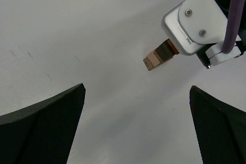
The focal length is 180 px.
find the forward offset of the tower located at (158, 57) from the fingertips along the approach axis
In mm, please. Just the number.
164
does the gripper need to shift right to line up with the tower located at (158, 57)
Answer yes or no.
yes
